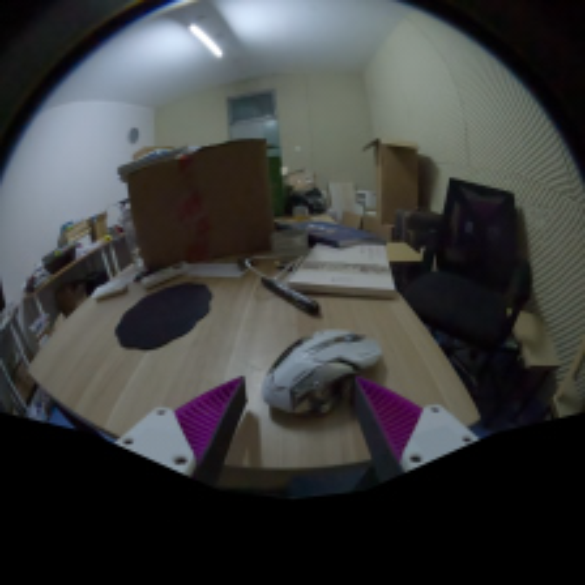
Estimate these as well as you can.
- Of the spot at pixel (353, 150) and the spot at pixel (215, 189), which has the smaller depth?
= spot at pixel (215, 189)
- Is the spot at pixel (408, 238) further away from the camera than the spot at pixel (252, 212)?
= yes
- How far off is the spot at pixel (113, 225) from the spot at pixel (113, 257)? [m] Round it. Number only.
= 0.5
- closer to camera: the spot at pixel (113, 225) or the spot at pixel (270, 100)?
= spot at pixel (113, 225)
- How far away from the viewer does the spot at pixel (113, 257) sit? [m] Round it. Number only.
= 2.0
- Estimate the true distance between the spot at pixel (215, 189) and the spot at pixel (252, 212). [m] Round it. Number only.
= 0.1
